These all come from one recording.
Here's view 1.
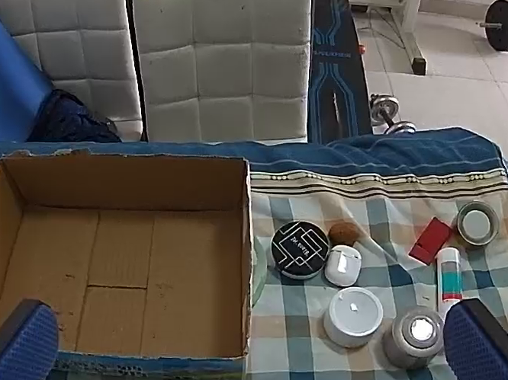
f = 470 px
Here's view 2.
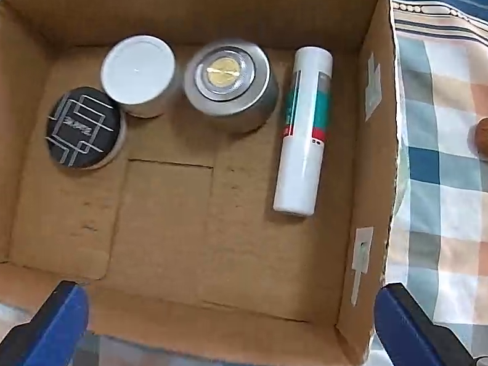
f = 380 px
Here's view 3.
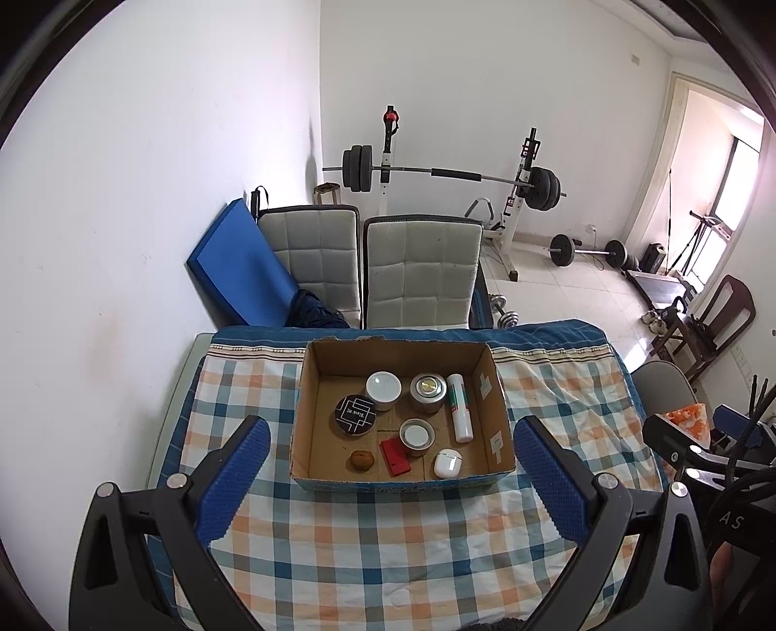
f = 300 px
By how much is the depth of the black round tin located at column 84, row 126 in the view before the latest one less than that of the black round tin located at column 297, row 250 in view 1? 273mm
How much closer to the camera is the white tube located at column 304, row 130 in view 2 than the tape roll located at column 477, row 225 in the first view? 319mm
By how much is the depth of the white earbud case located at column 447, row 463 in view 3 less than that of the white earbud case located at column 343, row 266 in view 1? 121mm
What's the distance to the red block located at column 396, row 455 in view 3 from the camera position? 479mm
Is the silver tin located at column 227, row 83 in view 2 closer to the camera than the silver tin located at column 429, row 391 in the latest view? yes
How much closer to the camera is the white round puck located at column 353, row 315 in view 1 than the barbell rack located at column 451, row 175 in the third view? 1196mm
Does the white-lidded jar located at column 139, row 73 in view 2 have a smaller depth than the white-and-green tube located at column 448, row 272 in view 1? yes
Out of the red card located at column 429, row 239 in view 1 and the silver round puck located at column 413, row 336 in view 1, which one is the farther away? the red card
